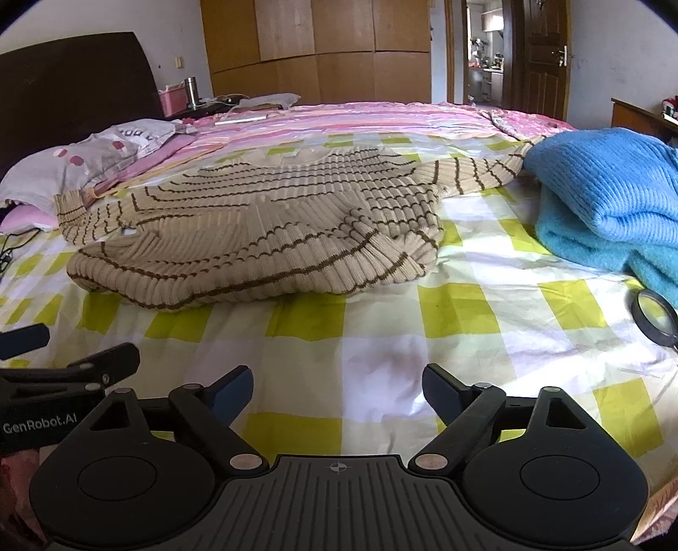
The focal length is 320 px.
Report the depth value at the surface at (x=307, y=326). Approx. 21.4 centimeters
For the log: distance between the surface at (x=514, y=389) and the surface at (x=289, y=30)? Approx. 249.1 centimeters
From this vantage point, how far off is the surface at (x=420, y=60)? Approx. 179.6 centimeters
